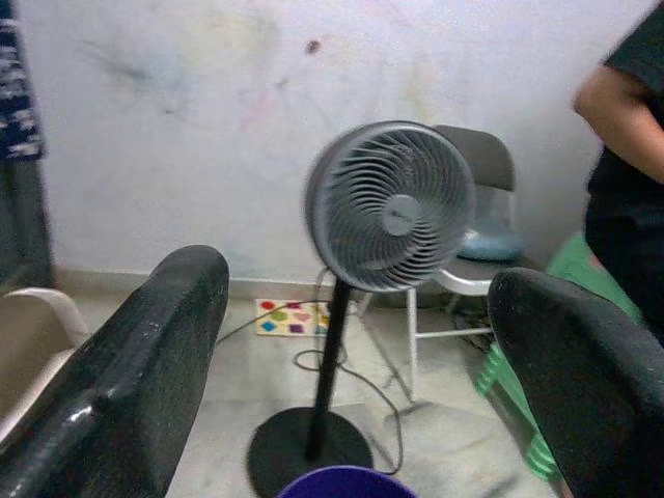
> the depth at the spot at <522, 365>? Report lengths in cm. Format: JSON
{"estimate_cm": 8.9}
> How far are the spot at <296, 424> and the spot at <522, 365> from each other? Report lengths in cm. Format: JSON
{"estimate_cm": 97.3}
> Is the spot at <253, 21> farther from the camera than the spot at <526, 308>, or is it the other way around? Format: JSON
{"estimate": "spot at <253, 21>"}
> The spot at <548, 298> or the spot at <271, 380>, which one's closer? Format: JSON
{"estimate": "spot at <548, 298>"}
> Report the point-to-point distance between the spot at <253, 21> and the spot at <526, 308>. Report lengths in cm. Format: JSON
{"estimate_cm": 119.1}
> what depth is the spot at <330, 31> at
Report lengths in cm. Format: JSON
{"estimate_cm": 113.0}
> Depth to the spot at <296, 424>, please. Report lengths in cm. Format: JSON
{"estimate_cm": 97.3}
